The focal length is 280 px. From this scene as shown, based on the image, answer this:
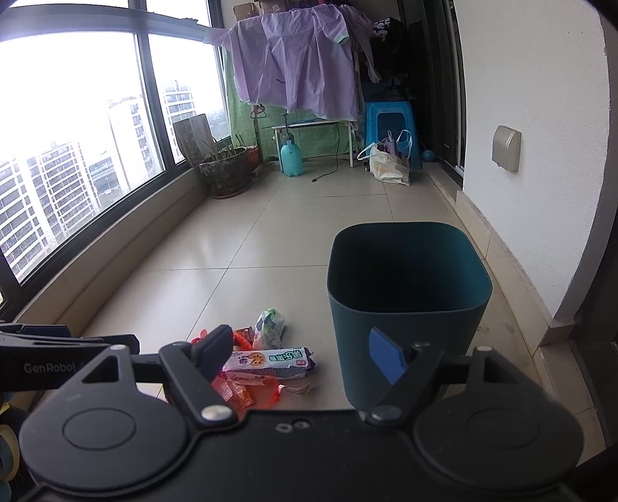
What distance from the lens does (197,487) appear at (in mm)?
34

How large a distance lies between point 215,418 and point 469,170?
1.125 m

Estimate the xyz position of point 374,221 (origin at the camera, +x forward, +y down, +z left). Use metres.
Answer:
(1.104, -0.152, -0.283)

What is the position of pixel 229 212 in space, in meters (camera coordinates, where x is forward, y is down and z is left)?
(1.395, -0.235, 0.363)

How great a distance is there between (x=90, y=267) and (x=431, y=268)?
1.080m

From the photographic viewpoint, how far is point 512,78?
45.5 centimetres

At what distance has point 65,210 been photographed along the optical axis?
0.814 meters

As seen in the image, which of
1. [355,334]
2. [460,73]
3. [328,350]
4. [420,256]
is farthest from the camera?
[460,73]

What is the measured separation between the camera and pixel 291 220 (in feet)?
3.982

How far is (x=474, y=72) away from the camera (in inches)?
26.06

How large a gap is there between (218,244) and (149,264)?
1.030 feet

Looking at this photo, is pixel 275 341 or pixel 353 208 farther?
pixel 353 208

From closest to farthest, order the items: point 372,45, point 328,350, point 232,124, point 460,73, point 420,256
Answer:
point 420,256
point 328,350
point 460,73
point 372,45
point 232,124

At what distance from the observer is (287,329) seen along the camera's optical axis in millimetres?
692

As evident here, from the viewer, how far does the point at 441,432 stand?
46 mm

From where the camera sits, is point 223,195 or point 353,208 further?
point 223,195

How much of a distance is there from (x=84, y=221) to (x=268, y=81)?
1.267 m

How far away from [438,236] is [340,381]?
1.116 feet

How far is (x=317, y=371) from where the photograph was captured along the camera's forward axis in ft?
1.891

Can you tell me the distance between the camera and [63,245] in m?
0.778

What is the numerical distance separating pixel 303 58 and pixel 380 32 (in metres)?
0.659

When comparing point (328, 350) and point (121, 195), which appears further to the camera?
point (121, 195)

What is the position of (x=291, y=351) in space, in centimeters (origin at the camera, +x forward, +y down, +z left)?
(58.0, 19.2, 2.3)
